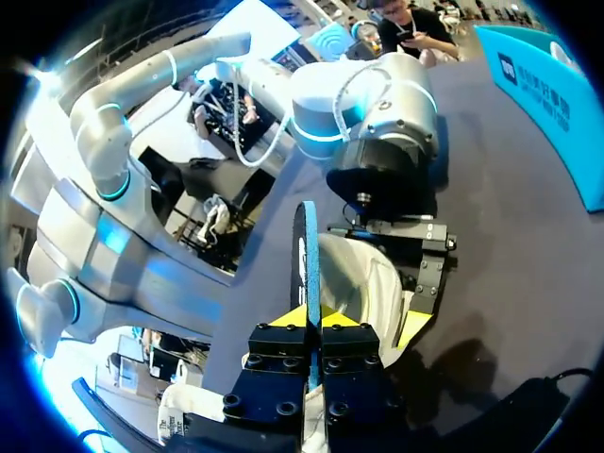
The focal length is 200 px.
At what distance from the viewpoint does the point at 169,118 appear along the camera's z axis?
2.032 m

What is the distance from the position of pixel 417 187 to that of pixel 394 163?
31 mm

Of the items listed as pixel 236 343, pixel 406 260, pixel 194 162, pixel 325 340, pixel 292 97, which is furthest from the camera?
pixel 194 162

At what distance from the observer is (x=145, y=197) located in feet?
1.423

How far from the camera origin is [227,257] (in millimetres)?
2097

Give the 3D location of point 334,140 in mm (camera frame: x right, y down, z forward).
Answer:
(31, -146, 291)

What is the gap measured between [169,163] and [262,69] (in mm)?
2395

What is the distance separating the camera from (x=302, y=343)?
75 millimetres

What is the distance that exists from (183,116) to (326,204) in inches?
128.41

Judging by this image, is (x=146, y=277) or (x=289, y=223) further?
(x=146, y=277)

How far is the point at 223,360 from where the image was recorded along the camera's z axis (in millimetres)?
306

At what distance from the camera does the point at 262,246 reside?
1.368 feet

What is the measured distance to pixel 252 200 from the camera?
2.564 meters

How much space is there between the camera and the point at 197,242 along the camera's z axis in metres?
2.099

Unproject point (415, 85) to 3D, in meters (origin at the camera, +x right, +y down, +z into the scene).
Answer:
(0.122, -0.178, 0.168)

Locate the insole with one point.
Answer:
(306, 250)

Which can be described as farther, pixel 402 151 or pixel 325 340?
pixel 402 151

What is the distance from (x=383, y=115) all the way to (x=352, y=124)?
0.352 ft
